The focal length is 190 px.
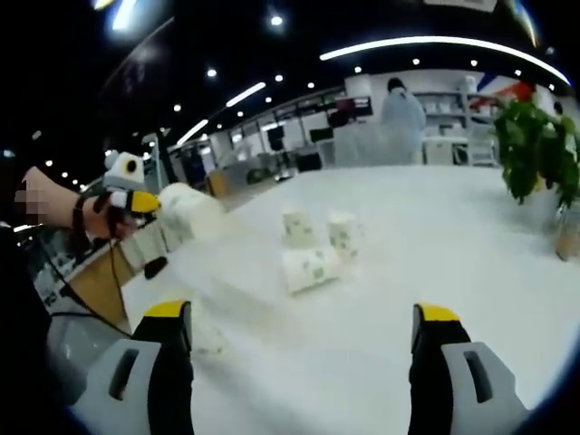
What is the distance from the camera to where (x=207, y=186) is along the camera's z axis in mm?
5202

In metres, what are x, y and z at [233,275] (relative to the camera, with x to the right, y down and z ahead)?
(-0.138, 0.113, 0.373)

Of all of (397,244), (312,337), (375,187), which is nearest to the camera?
(312,337)

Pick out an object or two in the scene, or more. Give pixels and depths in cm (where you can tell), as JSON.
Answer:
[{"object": "potted plant", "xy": [535, 149]}, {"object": "white table", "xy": [435, 245], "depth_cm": 29.9}]

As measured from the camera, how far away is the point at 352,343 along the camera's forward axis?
0.19 meters

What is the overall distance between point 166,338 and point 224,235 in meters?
0.56

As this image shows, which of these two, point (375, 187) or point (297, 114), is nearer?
point (375, 187)

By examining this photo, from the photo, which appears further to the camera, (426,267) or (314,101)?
(314,101)

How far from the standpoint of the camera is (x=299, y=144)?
533.1cm

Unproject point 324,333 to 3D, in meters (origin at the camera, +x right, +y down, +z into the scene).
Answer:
(0.032, 0.142, 0.210)

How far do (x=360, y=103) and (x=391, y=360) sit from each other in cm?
313.7

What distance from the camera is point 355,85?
3930 mm

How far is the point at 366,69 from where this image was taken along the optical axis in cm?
354.9

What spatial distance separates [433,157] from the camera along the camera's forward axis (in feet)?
6.64

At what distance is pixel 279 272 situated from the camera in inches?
13.82

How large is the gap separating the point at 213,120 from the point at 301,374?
20.378 ft

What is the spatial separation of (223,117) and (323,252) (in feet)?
19.80

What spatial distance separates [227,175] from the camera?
5006mm
